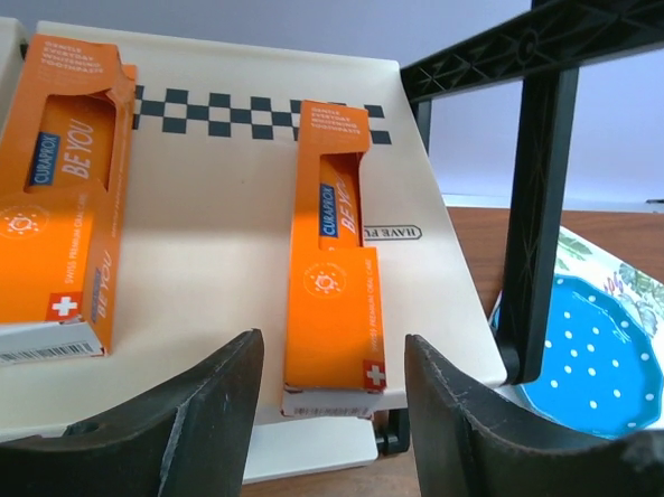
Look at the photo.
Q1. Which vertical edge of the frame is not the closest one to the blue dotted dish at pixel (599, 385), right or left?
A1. left

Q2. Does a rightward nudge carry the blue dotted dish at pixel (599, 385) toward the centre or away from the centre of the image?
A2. away from the centre

